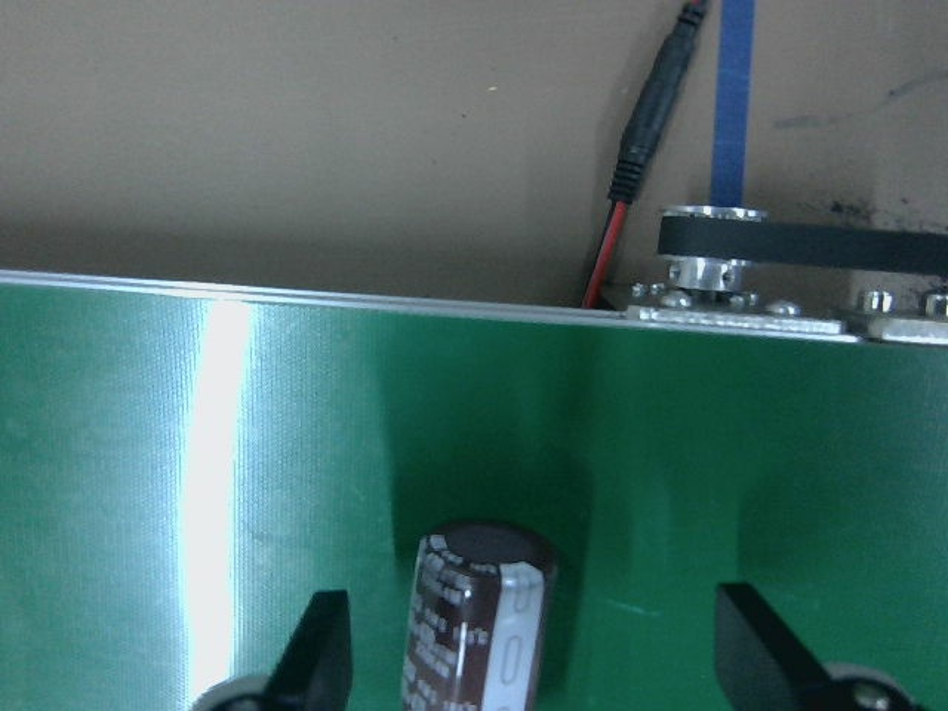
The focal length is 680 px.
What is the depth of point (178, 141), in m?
0.217
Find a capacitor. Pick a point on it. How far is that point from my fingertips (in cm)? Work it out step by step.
Where the fingertips would meet: at (529, 608), depth ≈ 16.0 cm
Capacitor: at (485, 576), depth ≈ 14.0 cm
Forward = object depth − fingertip depth = 14.0 − 16.0 = -2.0 cm
Right of the fingertips ≈ -1.0 cm
Down from the fingertips ≈ -1.4 cm
Total distance = √(forward² + right² + down²) = √((-2.0)² + (-1.0)² + (-1.4)²) = 2.6 cm
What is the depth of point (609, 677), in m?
0.169
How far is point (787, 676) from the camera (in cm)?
11.3
